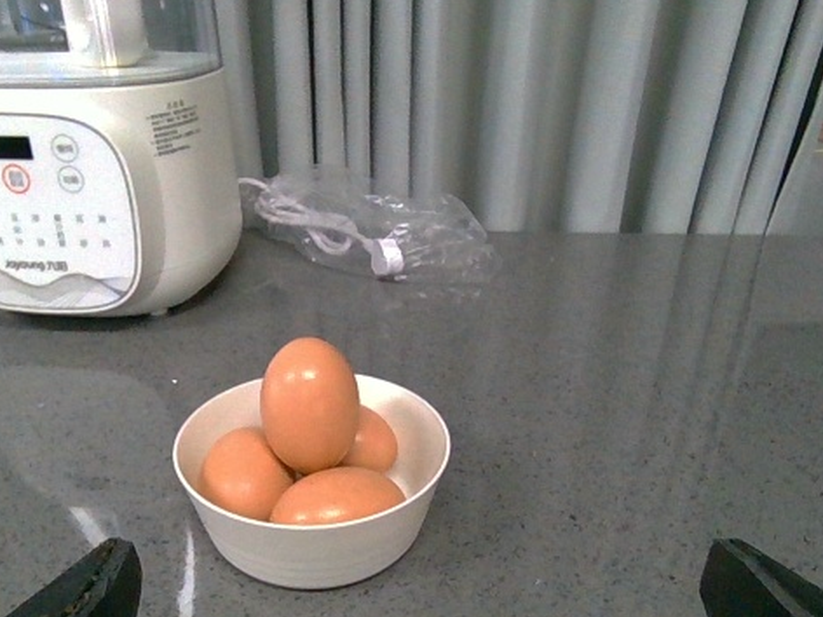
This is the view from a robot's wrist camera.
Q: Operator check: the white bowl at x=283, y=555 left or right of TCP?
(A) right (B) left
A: (B)
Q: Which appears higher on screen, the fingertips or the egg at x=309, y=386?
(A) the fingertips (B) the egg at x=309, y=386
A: (B)
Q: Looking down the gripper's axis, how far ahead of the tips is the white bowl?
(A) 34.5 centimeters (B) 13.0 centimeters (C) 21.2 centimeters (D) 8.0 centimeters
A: (B)
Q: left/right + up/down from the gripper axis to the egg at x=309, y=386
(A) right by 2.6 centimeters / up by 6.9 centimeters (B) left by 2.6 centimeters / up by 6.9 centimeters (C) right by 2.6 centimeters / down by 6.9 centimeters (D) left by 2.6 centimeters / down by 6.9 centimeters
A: (D)
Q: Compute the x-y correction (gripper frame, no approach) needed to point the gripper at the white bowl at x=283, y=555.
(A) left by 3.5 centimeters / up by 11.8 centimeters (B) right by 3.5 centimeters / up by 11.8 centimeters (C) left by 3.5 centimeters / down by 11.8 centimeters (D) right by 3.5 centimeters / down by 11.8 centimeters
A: (C)
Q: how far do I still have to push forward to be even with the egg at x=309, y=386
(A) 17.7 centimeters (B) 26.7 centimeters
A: (A)
